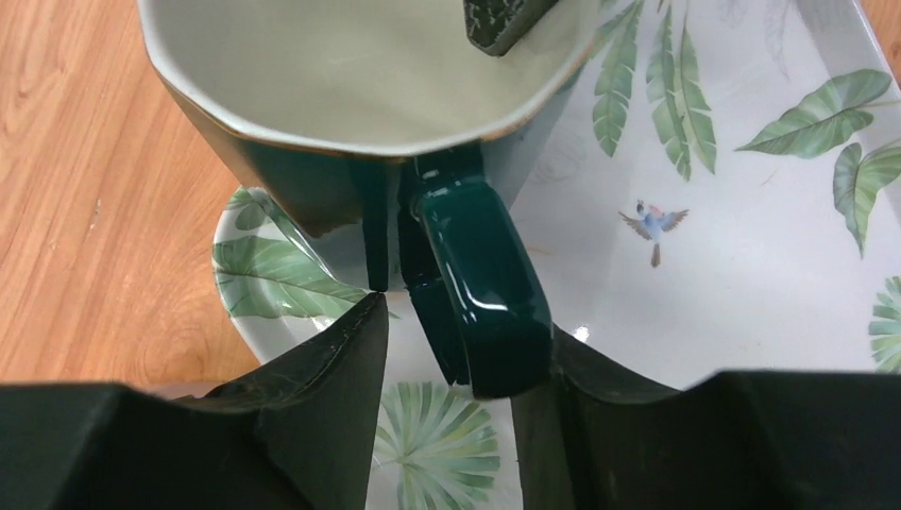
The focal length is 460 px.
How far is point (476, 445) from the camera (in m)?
0.206
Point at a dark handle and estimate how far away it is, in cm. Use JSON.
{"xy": [498, 303], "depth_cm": 7.4}
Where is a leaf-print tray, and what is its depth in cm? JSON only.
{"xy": [704, 211], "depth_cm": 21.6}
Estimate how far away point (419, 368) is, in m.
0.201
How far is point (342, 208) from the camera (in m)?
0.087
